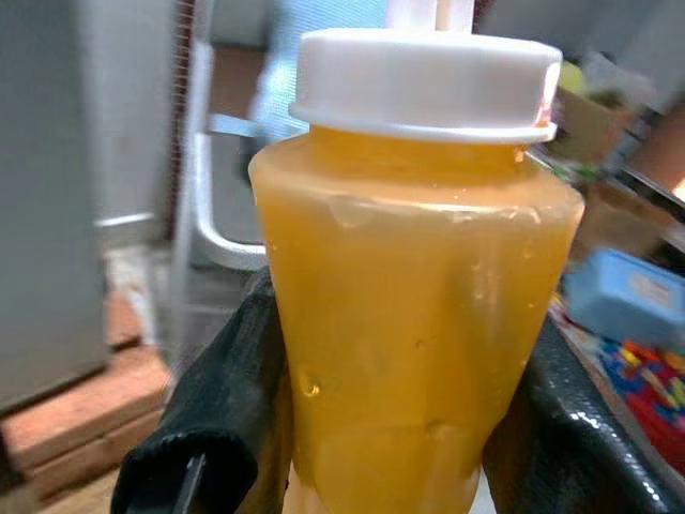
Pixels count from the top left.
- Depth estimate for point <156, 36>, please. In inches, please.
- That's 31.9 in.
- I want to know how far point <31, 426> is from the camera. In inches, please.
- About 22.9 in from the camera.
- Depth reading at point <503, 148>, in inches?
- It's roughly 2.4 in from the lens.
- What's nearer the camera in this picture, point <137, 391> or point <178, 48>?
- Going with point <137, 391>.
